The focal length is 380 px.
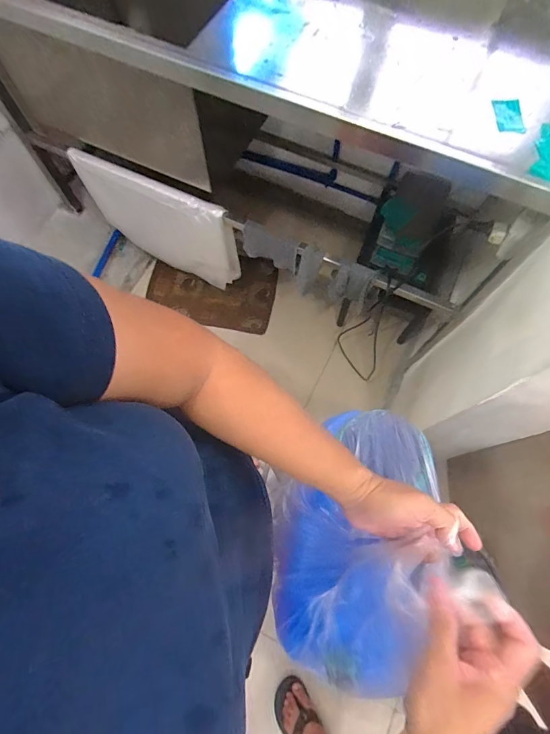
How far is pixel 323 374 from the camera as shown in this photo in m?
1.431

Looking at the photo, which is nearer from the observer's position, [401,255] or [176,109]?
[176,109]

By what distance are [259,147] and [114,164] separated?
1.889ft

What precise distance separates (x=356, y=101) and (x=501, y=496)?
3.564ft

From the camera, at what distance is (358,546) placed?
457 millimetres

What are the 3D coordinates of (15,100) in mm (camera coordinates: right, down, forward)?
(-738, -759, 1092)

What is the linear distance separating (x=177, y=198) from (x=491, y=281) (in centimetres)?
84.9

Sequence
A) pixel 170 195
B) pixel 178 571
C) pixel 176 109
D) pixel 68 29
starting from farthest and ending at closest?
pixel 170 195, pixel 176 109, pixel 68 29, pixel 178 571

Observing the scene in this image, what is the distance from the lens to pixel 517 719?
43.3 cm

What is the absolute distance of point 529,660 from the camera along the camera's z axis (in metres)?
0.302

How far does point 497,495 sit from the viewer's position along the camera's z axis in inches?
40.55

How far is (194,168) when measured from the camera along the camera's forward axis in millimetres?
1150

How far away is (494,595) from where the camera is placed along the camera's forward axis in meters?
0.328

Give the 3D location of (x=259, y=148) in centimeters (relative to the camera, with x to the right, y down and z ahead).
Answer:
(-5.9, -81.2, 142.7)

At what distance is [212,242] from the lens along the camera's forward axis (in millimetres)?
1171

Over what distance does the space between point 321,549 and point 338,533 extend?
0.034 m

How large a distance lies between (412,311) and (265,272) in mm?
582

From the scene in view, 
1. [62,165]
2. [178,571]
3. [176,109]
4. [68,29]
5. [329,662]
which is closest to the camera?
[178,571]

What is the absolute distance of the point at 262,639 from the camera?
3.637 feet

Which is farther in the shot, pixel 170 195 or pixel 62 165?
pixel 62 165

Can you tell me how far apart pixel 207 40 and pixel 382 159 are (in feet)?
2.616

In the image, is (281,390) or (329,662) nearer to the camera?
(281,390)

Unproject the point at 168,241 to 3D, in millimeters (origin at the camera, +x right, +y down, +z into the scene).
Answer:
(-363, -428, 1312)
